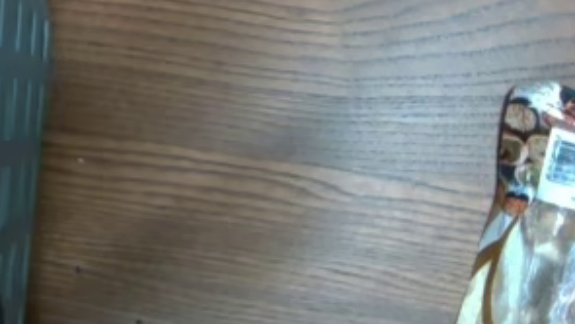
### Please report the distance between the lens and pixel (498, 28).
14.0 in

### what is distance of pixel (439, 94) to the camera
14.1 in

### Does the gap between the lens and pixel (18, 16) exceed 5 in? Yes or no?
yes

